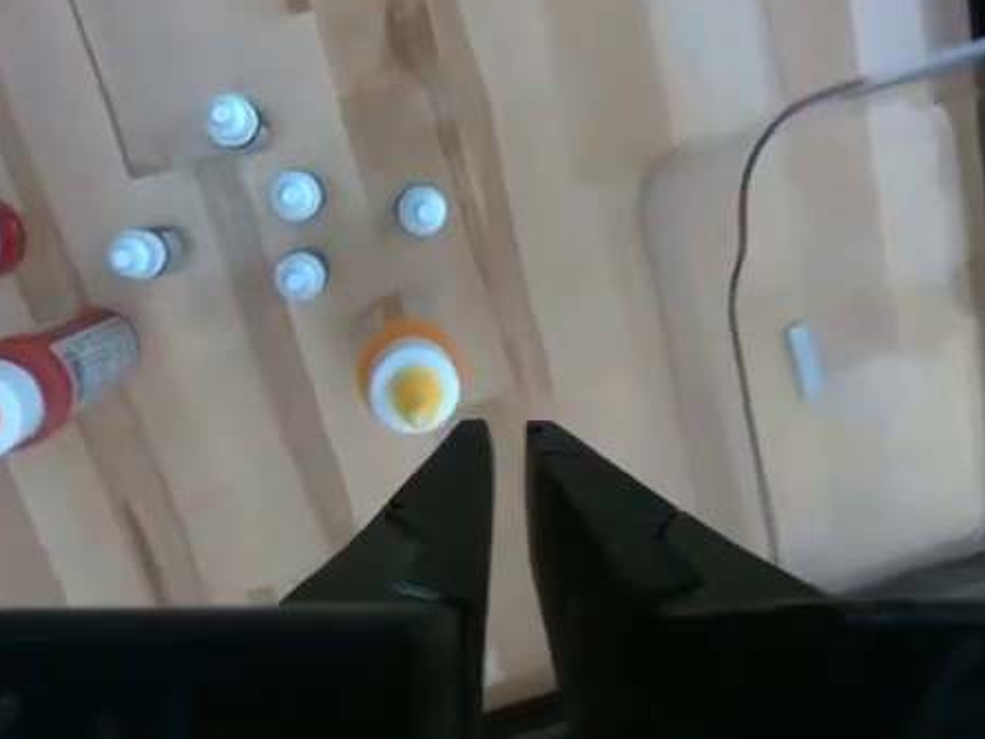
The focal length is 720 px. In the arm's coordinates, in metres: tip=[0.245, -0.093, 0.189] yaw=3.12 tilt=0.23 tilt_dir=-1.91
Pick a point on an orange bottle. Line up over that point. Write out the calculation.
Orange bottle: at (406, 375)
Going straight down, the gripper lands at: (442, 314)
Error right in the image ≈ -0.016 m
Error up in the image ≈ -0.006 m
Image right, in the arm's axes = (cos(yaw), sin(yaw)) = (cos(3.12), sin(3.12)) = (-1.000, 0.022)
Image up, in the arm's axes = (-sin(yaw), cos(yaw)) = (-0.022, -1.000)
Move = error right × image right + error up × image up = -0.016 × (-1.000, 0.022) + (-0.006) × (-0.022, -1.000) = (0.016, 0.006) m
Target = tip + move = (0.245, -0.093) + (0.016, 0.006) = (0.261, -0.087) m
Length of the move = √(0.016² + 0.006²) = 0.017 m
Lined up before the move (within 0.02 m)? 0.017 < 0.02, so yes
